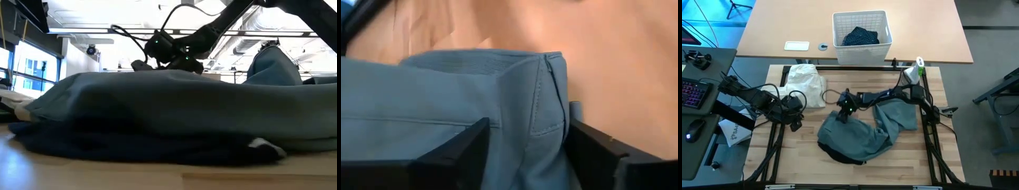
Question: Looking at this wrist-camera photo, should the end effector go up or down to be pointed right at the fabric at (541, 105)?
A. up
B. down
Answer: A. up

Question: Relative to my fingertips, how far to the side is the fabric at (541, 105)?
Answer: right 0.7 centimetres

